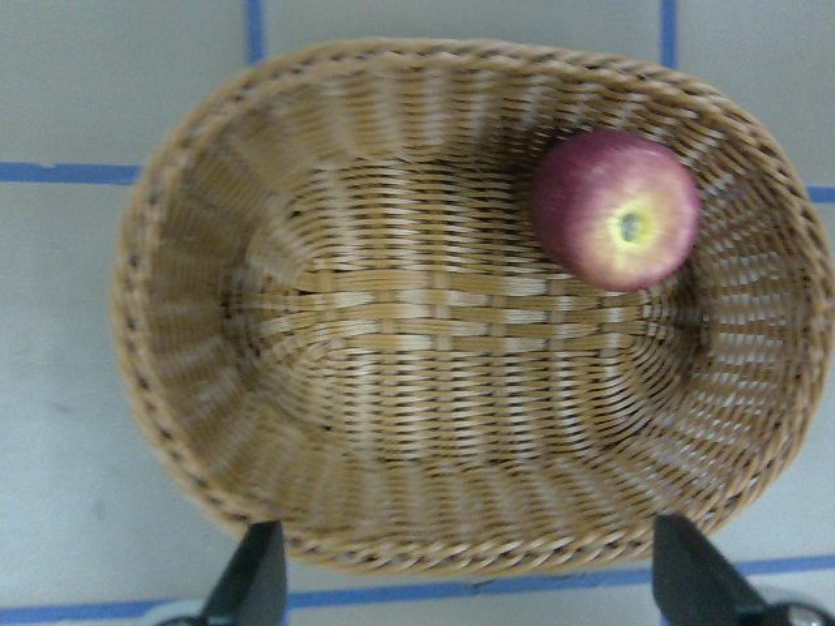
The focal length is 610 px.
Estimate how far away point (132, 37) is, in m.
0.313
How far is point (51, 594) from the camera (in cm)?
32.5
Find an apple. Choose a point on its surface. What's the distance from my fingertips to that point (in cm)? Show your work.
Where the fingertips would meet: at (464, 531), depth ≈ 16.0 cm
Apple: at (616, 201), depth ≈ 27.4 cm
Ahead = object depth - fingertip depth = 27.4 - 16.0 = 11.4 cm
Right of the fingertips ≈ 7.7 cm
Down from the fingertips ≈ -10.8 cm
Straight-line distance = √(ahead² + right² + down²) = √(11.4² + 7.7² + (-10.8)²) = 17.5 cm
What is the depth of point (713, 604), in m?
0.115
